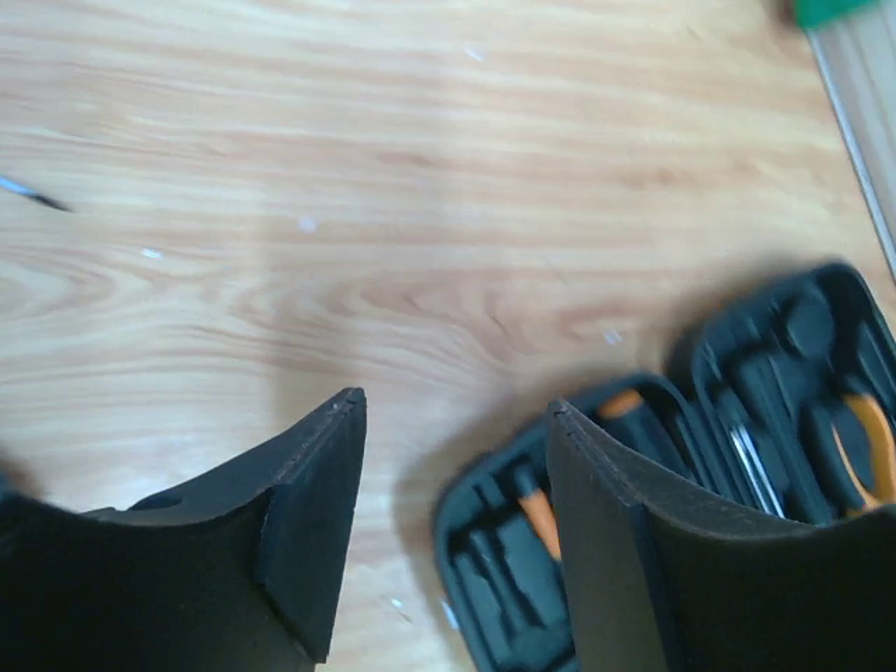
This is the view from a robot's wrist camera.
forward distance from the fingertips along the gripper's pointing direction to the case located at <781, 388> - 10 cm
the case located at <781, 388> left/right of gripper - right
